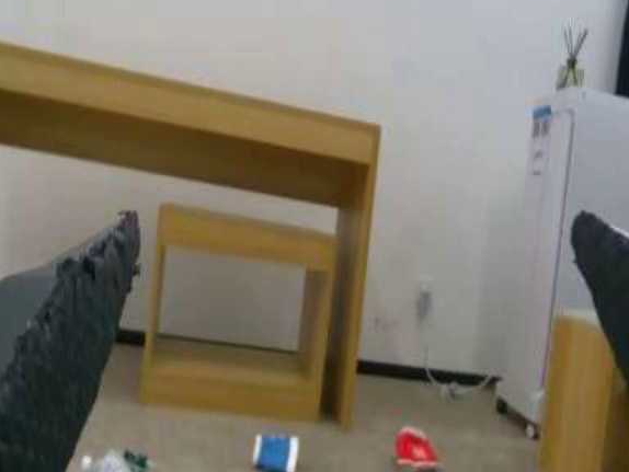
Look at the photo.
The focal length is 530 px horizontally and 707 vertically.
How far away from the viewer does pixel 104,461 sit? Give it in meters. 1.13 meters
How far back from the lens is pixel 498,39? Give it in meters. 2.46 meters
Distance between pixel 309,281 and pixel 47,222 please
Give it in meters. 1.08 meters
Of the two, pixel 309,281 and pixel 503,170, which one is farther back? pixel 503,170
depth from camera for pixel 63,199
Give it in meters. 2.12 meters
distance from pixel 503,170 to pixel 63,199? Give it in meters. 1.96 meters
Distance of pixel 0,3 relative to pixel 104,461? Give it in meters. 1.58 meters
